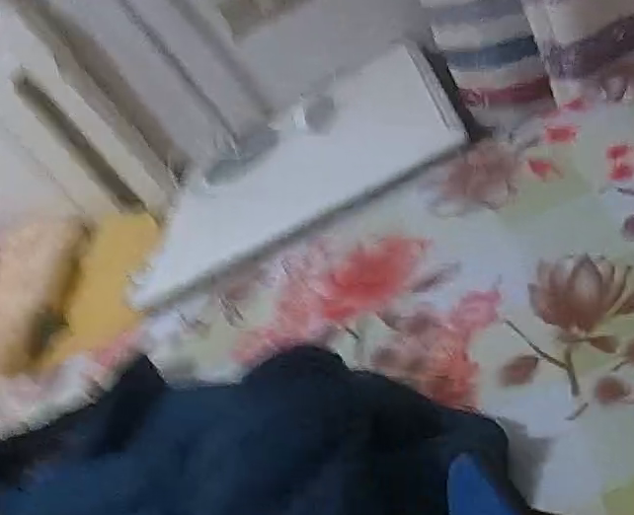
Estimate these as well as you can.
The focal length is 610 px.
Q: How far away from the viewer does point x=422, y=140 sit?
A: 0.781 meters
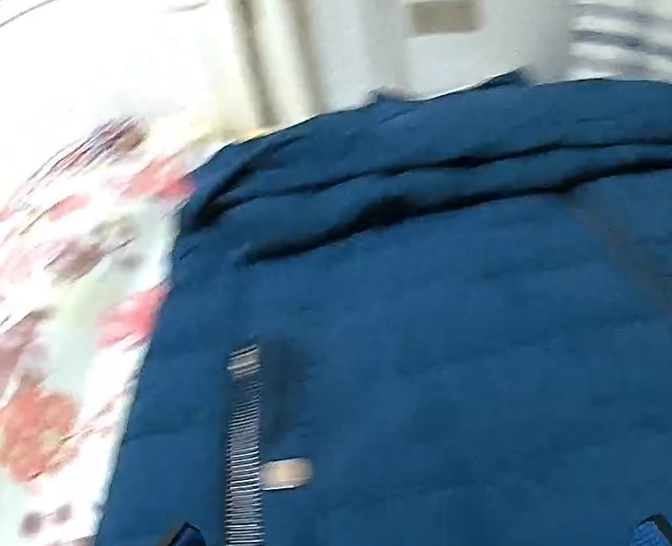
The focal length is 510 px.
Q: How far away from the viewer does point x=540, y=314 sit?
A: 0.211 meters
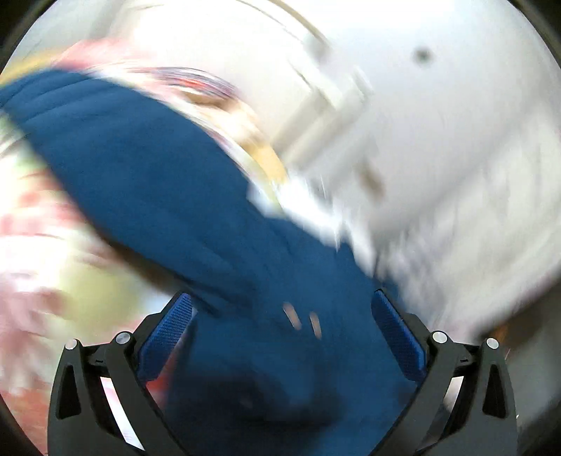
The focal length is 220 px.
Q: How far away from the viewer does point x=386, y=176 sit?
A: 1.001 meters
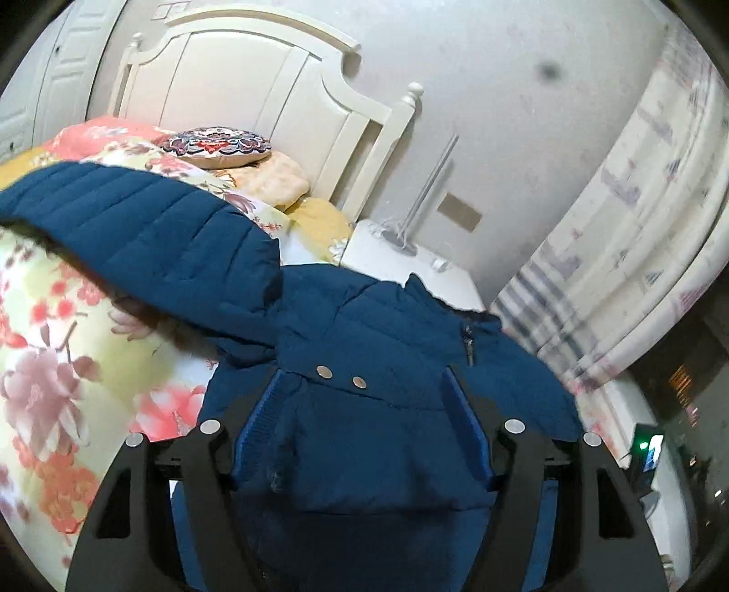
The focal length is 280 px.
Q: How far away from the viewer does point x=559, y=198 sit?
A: 0.941 meters
